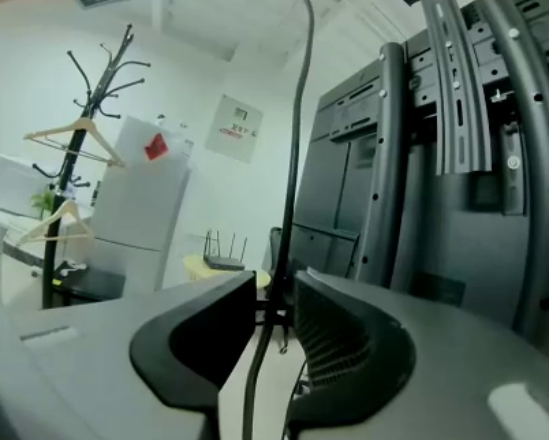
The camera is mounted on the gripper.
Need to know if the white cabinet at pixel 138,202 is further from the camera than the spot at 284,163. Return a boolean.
False
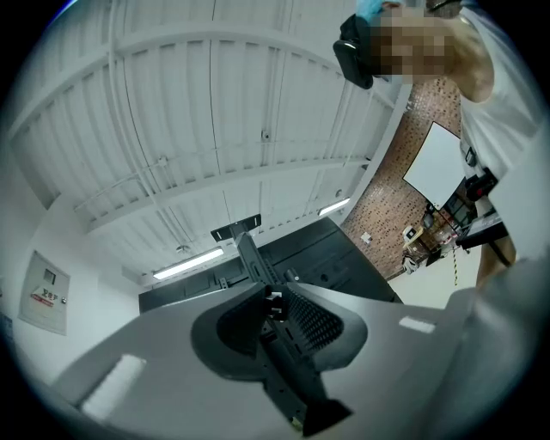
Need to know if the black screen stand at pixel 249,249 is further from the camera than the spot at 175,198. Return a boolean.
False
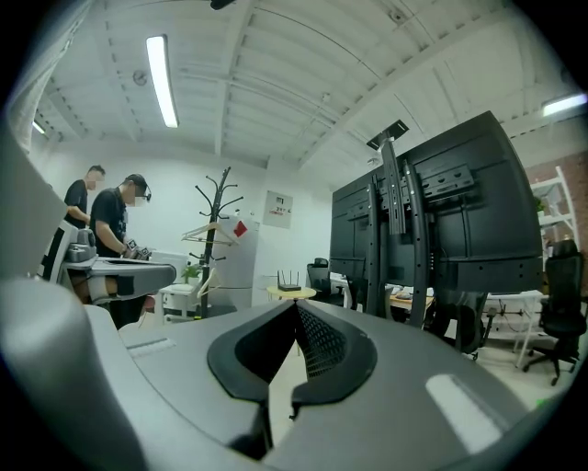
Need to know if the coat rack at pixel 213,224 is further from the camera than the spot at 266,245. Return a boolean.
False
